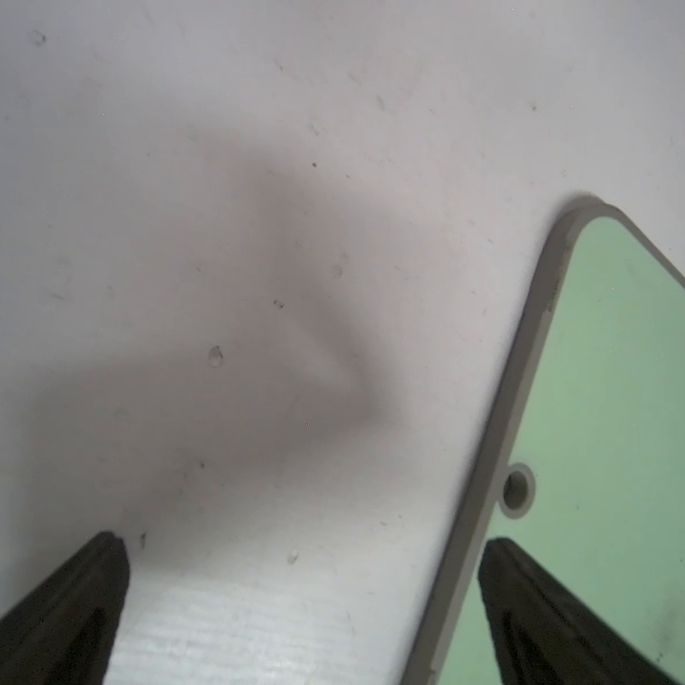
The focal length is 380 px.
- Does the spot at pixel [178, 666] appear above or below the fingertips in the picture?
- below
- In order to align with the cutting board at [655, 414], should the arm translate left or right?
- right
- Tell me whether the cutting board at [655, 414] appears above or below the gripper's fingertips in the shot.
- above
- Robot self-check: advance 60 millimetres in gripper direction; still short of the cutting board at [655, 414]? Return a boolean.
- true
